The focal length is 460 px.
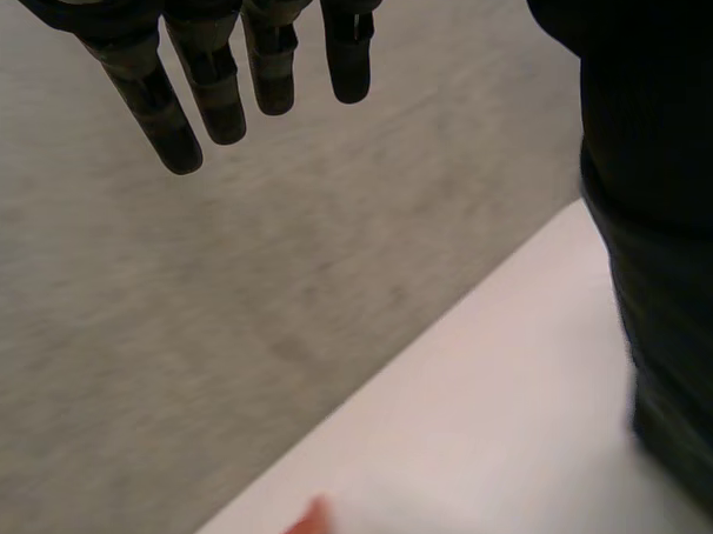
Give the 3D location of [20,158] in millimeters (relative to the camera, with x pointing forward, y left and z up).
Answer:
(504, 364, 118)

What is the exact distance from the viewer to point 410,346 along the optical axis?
68.1 centimetres

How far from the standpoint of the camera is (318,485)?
46.4cm

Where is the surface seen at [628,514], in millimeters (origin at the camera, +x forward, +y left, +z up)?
(242, -147, -134)

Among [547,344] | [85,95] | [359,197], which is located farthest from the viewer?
[359,197]

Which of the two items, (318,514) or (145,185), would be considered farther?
(145,185)

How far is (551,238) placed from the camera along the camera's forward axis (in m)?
0.75

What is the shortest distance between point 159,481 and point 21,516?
0.13 metres

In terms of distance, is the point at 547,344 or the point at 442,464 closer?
the point at 442,464

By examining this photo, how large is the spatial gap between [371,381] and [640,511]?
0.43 metres

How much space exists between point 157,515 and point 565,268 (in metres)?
0.58

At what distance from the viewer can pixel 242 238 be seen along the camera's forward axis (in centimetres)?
60.0

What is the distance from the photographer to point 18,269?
490 mm

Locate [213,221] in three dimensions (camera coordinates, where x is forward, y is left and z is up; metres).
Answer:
(0.586, 0.180, 0.057)

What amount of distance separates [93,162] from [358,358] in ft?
1.34

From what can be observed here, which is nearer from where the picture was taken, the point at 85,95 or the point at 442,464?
the point at 442,464

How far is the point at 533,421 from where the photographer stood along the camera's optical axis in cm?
35.6

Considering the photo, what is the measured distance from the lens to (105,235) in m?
0.53

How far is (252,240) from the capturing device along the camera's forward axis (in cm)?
60.5

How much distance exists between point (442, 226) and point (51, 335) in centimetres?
54.7

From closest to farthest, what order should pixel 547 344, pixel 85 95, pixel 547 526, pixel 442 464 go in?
pixel 547 526 < pixel 442 464 < pixel 547 344 < pixel 85 95

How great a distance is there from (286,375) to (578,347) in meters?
0.35

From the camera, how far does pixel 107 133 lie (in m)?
0.55
